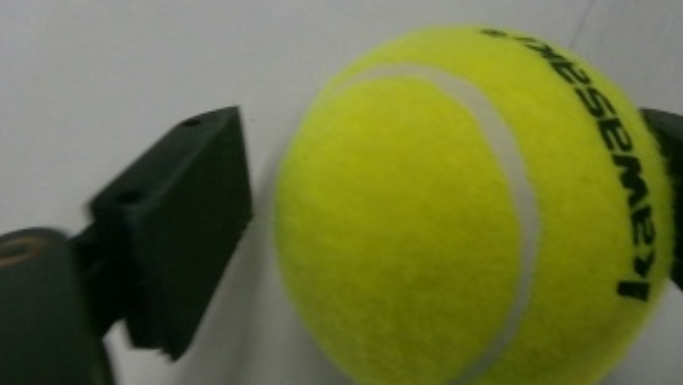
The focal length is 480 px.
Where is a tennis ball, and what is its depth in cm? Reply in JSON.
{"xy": [474, 216], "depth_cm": 6.1}
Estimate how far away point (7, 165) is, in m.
0.111
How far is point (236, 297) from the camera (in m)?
0.112
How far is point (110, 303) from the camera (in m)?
0.068
